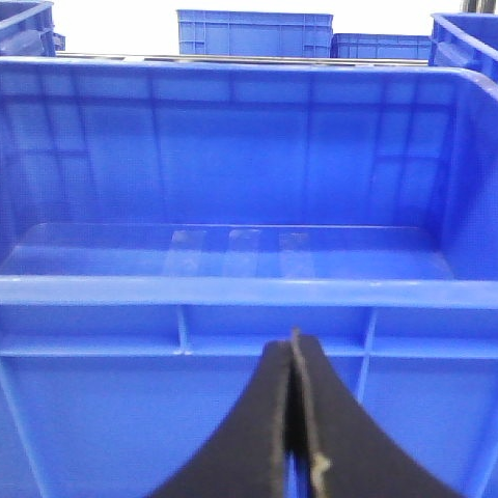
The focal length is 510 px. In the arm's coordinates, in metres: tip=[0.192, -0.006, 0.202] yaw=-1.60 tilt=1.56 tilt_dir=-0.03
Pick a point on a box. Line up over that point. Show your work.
Box: pixel (162, 292)
Where the gripper would land: (293, 433)
Offset right in the picture ≈ -0.045 m
Offset up in the picture ≈ 0.060 m
Picture right, in the arm's axes = (cos(yaw), sin(yaw)) = (cos(-1.60), sin(-1.60)) = (-0.029, -1.000)
Picture up, in the arm's axes = (-sin(yaw), cos(yaw)) = (1.000, -0.029)
Move = offset right * picture right + offset up * picture up = -0.045 * (-0.029, -1.000) + 0.060 * (1.000, -0.029) = (0.061, 0.043) m
Target = tip + move = (0.192, -0.006) + (0.061, 0.043) = (0.253, 0.037) m
Length of the move = sqrt(0.061^2 + 0.043^2) = 0.075 m
Already lined up (within 0.02 m)? 0.075 >= 0.02, so no
